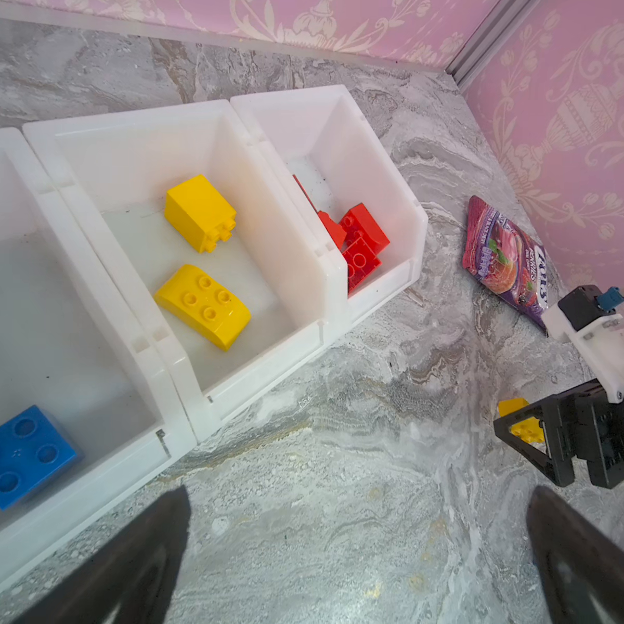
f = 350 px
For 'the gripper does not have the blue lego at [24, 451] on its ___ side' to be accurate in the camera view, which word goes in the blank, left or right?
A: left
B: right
B: right
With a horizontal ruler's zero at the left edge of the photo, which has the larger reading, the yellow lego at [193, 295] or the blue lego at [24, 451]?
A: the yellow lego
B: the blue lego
A: the yellow lego
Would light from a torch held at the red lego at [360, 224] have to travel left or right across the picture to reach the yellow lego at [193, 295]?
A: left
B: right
A: left
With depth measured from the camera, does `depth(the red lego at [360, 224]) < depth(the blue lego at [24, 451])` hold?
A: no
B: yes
A: no
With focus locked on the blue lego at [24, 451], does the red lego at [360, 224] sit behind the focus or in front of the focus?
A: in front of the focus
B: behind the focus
B: behind the focus
